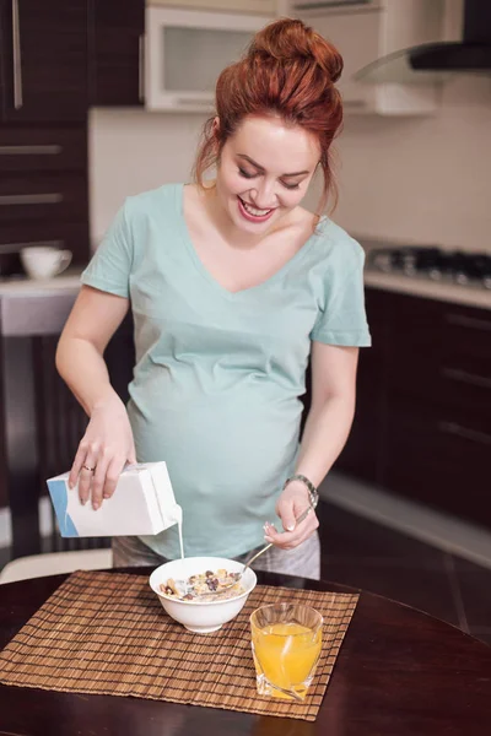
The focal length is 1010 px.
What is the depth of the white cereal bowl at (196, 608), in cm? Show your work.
Opposite edges: (149, 582), (256, 582)
Actual size ~ 15.0 cm
Size in the image = 256 - 149 = 107 px
Distance from the camera = focal length * actual size / size in the image = 1010 * 15.0 / 107 = 141.6 cm
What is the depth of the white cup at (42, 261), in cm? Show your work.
Opposite edges: (20, 258), (72, 258)
Actual size ~ 19.1 cm
Size in the image = 72 - 20 = 52 px
Distance from the camera = focal length * actual size / size in the image = 1010 * 19.1 / 52 = 371.0 cm
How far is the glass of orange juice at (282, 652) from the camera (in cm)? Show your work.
Opposite edges: (286, 602), (286, 697)
Actual size ~ 11.8 cm
Size in the image = 697 - 602 = 95 px
Distance from the camera = focal length * actual size / size in the image = 1010 * 11.8 / 95 = 125.5 cm
